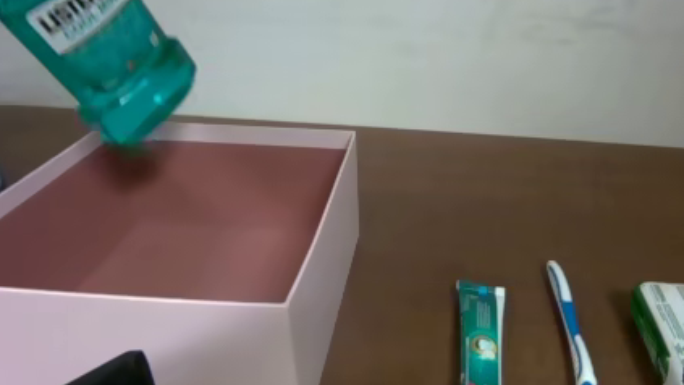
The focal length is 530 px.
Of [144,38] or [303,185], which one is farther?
[303,185]

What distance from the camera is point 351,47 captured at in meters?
0.60

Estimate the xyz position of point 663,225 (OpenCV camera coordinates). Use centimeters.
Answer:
(28.3, 2.9, 42.9)

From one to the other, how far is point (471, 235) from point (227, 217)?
0.674 ft

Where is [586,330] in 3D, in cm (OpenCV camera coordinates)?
(16.1, 9.2, 33.0)

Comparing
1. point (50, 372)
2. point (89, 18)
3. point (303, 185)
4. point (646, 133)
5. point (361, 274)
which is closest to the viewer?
point (50, 372)

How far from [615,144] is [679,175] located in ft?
0.28

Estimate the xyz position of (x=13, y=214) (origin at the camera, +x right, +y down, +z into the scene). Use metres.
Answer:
(-0.193, 0.013, 0.335)

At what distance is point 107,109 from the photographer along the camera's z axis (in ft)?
1.07

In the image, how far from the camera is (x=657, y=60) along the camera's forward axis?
52.3 centimetres

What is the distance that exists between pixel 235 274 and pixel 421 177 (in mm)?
214

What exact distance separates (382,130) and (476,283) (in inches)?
11.71

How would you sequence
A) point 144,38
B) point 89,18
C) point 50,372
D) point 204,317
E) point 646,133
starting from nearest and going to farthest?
1. point 204,317
2. point 50,372
3. point 89,18
4. point 144,38
5. point 646,133

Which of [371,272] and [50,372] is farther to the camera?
[371,272]

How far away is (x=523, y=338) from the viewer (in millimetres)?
328

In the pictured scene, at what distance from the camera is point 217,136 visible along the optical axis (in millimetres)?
412

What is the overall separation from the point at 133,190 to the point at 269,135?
0.13m

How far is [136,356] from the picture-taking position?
0.10m

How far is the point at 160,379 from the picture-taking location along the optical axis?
0.27m

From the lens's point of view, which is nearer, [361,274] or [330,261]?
[330,261]

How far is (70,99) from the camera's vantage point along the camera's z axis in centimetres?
72.7

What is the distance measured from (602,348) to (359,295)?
16.5 centimetres

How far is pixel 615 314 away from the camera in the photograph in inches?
13.38
